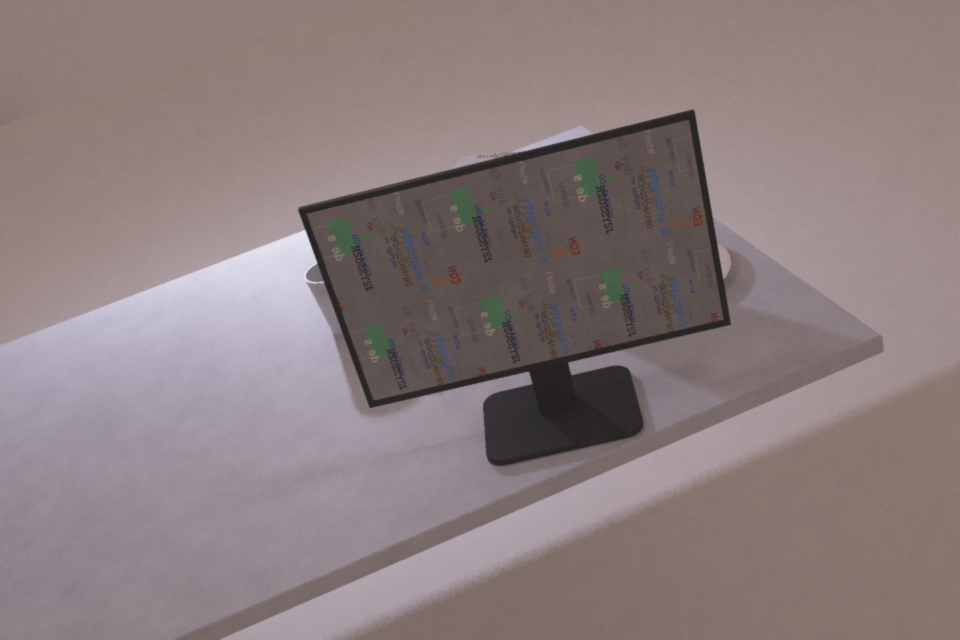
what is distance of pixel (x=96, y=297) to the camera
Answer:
I'd say 4.01 metres.
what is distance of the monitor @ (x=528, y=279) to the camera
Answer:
I'd say 1.61 metres.
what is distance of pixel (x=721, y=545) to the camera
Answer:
I'd say 2.32 metres.
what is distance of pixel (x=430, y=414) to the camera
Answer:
I'd say 1.81 metres.
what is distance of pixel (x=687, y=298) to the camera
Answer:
I'd say 1.63 metres.
